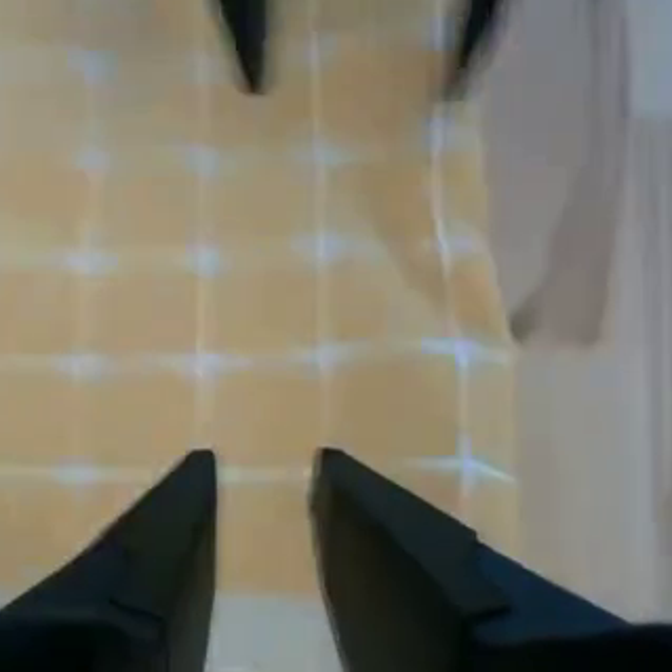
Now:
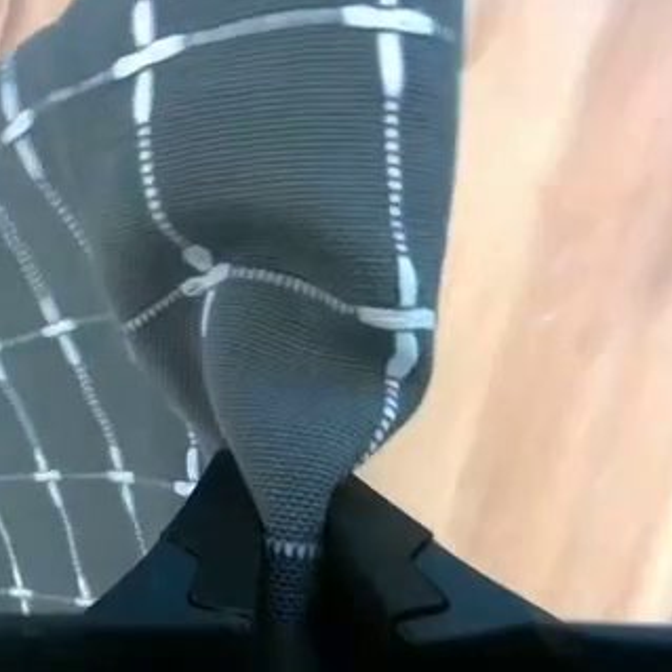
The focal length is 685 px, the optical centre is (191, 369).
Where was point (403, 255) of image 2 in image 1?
moved
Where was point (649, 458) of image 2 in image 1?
out of view
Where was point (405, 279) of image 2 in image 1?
moved
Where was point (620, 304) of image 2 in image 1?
out of view
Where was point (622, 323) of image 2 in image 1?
out of view
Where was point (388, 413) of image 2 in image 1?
moved
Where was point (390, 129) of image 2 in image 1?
moved
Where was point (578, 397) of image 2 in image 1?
out of view
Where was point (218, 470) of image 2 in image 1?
on the gripper
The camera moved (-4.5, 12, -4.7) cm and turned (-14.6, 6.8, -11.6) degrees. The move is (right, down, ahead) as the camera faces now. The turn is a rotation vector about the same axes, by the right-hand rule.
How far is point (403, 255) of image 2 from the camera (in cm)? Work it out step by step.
In image 1: it moved, so can't triangulate
Depth ≈ 8.9 cm
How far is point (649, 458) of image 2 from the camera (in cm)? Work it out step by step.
In image 1: out of view, so can't triangulate
Depth ≈ 24.5 cm
